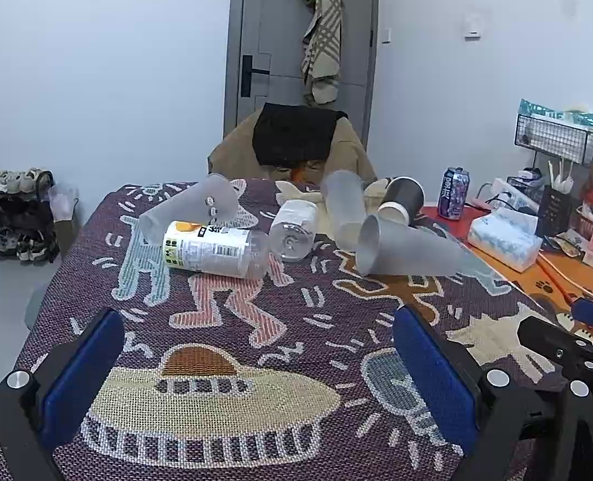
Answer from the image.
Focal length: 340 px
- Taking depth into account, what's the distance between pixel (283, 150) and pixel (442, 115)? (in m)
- Best guess: 0.794m.
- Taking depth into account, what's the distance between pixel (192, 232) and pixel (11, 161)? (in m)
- Best guess: 1.911m.
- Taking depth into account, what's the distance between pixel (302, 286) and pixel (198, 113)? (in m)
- Best guess: 1.569m.
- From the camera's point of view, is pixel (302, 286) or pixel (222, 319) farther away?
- I think pixel (302, 286).
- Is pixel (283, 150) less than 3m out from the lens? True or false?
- true
